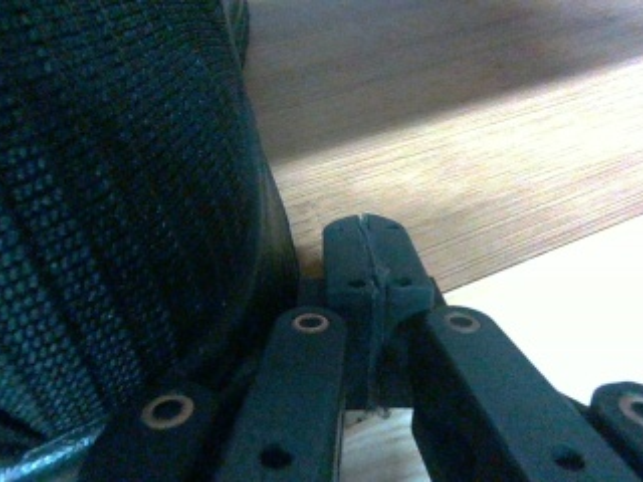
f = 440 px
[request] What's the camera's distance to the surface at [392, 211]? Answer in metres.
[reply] 0.130
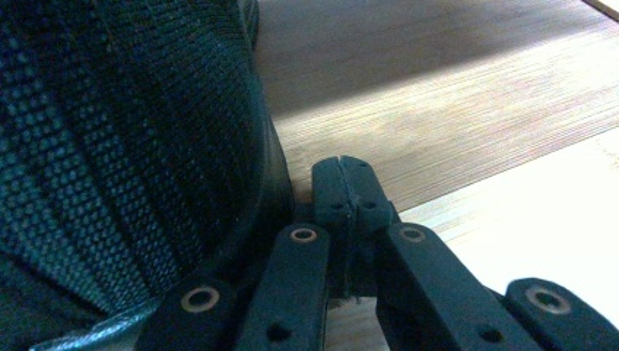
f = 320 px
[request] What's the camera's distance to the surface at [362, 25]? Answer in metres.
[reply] 0.178
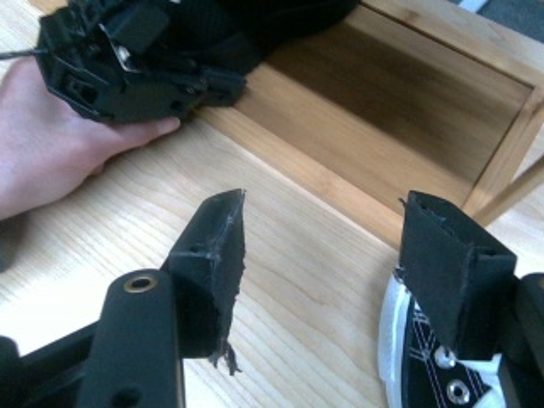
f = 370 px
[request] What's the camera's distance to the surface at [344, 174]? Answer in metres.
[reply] 0.282
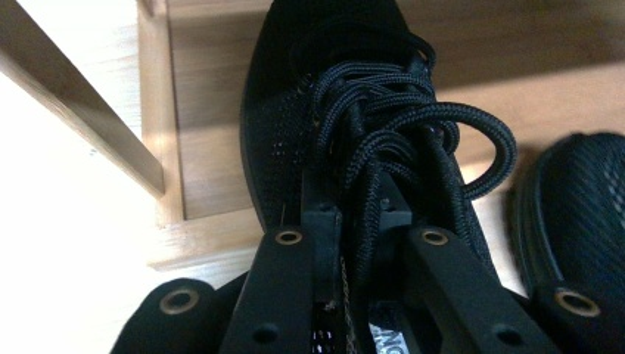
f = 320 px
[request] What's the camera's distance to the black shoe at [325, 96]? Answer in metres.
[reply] 0.114
